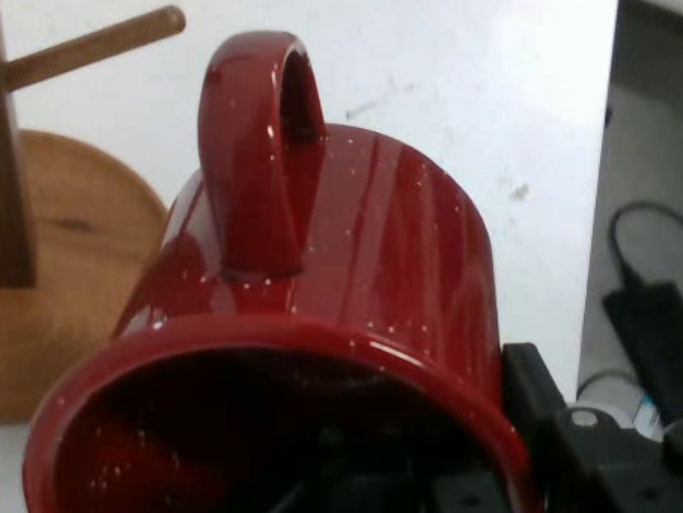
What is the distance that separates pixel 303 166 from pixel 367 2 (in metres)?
0.43

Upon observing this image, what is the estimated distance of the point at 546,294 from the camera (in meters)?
0.49

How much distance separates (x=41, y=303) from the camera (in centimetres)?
39.6

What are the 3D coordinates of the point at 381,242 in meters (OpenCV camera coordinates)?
(0.007, -0.002, 0.161)

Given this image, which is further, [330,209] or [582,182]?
[582,182]

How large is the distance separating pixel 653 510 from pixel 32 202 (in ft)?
1.18

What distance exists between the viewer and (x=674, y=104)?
5.404 ft

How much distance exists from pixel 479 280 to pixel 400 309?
42 mm

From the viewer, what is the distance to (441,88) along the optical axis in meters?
0.56

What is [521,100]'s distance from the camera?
57.0cm

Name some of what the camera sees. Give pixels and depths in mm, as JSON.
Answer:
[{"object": "white table", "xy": [464, 51], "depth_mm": 581}]

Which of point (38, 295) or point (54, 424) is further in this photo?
point (38, 295)

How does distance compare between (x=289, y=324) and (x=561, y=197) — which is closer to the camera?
(x=289, y=324)

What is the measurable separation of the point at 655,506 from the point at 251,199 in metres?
0.07

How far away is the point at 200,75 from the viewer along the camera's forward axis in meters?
0.52

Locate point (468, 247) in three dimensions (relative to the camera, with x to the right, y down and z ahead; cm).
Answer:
(2.6, -0.2, 18.8)

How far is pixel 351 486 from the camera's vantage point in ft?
0.46

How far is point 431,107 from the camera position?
54.8 centimetres
